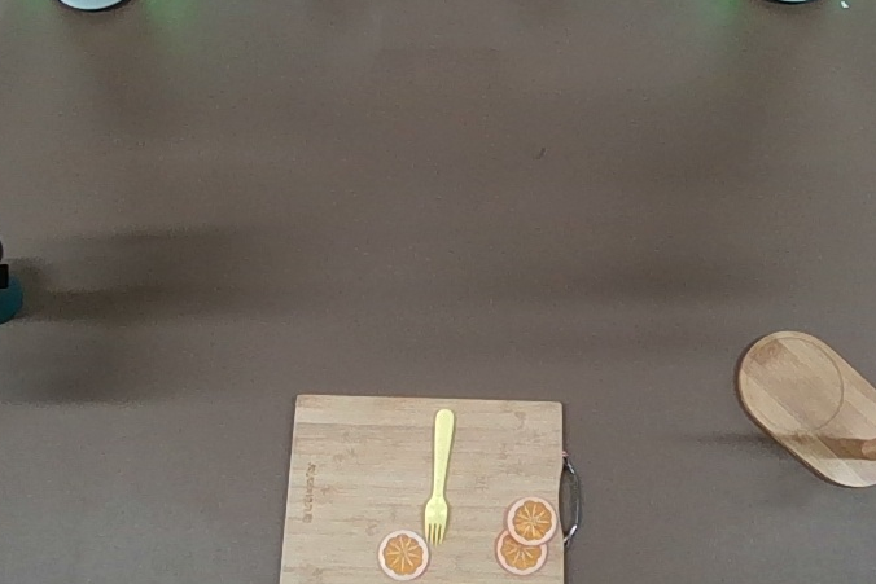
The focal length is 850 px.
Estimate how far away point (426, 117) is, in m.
1.223
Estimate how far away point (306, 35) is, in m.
1.278
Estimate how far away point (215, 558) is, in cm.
101.5
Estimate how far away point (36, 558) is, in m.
1.016
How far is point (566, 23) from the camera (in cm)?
127.0
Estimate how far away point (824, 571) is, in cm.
99.3
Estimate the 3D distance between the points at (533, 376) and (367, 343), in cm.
21.6
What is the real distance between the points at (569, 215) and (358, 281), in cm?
29.9
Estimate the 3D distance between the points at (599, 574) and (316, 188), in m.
0.617
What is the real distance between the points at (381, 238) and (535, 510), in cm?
40.5
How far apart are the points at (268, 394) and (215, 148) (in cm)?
36.6
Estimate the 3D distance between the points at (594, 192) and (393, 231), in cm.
28.1
